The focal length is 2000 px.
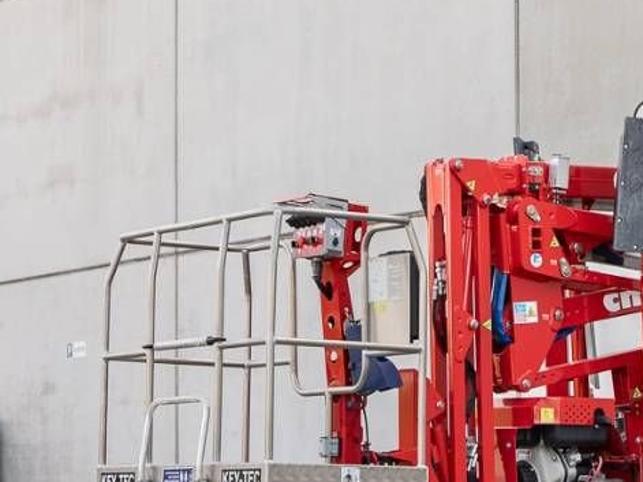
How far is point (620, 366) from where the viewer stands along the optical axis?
13506 millimetres

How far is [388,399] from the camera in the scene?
22.5m

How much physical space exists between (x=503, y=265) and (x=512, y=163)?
70cm

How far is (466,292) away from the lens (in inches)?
512

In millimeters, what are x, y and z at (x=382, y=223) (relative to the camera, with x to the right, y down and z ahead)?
(391, -113, 12703)

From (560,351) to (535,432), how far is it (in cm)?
83

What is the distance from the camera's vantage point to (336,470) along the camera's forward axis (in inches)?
472

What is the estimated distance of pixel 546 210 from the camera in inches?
517

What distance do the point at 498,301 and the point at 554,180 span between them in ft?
2.97

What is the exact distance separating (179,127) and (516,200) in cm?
1490

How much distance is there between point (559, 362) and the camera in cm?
1369

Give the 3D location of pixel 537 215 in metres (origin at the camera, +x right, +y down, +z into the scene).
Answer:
(1.42, -0.17, 13.08)

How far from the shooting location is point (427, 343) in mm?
12628

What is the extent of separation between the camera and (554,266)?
43.0 feet

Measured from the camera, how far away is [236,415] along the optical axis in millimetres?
25916

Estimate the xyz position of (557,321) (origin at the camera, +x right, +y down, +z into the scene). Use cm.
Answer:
(157, 54, 1323)

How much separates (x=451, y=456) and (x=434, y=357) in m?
0.67
